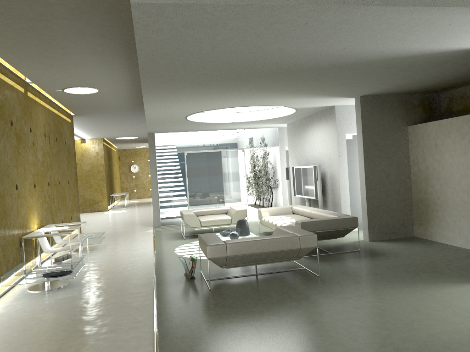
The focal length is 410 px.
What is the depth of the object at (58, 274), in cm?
570.6
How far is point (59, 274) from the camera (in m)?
5.69
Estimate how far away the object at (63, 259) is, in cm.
605.6
